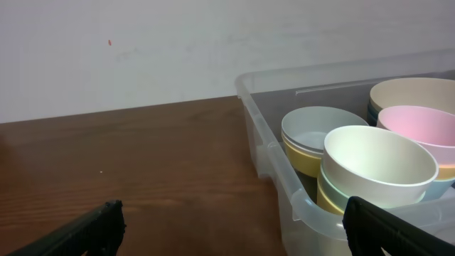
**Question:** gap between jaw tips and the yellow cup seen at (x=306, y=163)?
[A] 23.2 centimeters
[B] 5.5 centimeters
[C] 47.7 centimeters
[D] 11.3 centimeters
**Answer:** [A]

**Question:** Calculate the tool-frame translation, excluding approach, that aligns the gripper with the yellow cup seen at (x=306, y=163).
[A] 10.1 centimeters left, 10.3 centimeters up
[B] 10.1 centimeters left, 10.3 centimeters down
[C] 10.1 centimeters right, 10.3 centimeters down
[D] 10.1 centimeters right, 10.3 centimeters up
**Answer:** [C]

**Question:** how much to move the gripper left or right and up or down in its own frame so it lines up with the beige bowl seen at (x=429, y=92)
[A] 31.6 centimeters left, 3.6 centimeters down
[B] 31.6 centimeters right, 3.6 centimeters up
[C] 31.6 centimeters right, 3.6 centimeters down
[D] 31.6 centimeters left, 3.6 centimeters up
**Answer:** [C]

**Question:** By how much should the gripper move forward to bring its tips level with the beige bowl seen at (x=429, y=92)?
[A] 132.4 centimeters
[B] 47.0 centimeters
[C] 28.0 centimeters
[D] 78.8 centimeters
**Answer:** [C]

